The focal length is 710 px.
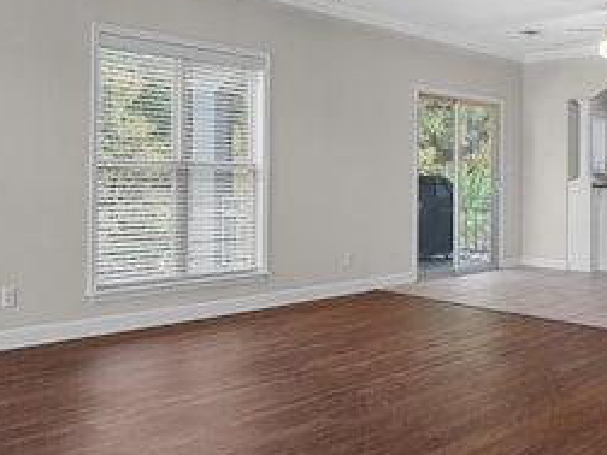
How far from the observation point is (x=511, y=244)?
885 centimetres

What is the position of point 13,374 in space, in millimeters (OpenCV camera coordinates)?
(-1647, 819, 4204)

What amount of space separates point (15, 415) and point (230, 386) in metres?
1.07

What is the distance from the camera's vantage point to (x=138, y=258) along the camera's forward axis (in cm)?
536

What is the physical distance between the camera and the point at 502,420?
343 centimetres

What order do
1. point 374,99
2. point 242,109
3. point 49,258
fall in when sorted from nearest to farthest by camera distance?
1. point 49,258
2. point 242,109
3. point 374,99

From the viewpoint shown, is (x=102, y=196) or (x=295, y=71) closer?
(x=102, y=196)

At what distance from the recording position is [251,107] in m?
5.98

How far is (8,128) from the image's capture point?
15.1 feet

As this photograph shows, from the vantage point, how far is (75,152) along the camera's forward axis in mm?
4910

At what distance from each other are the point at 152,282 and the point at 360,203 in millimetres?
2370

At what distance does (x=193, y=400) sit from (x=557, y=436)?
1.77 metres

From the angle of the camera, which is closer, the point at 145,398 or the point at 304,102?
the point at 145,398

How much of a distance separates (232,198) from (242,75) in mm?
1032

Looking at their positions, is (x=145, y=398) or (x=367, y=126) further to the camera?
(x=367, y=126)

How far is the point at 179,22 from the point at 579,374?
3.75 meters

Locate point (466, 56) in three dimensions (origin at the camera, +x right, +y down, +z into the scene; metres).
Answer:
(1.89, -2.00, 8.02)

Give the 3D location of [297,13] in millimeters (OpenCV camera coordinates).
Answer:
(-49, -1933, 6214)

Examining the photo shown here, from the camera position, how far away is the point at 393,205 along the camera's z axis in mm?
7347

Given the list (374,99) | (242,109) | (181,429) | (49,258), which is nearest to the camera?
(181,429)

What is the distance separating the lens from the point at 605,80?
8060 mm

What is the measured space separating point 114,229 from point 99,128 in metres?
0.73

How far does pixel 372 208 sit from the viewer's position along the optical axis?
23.3ft
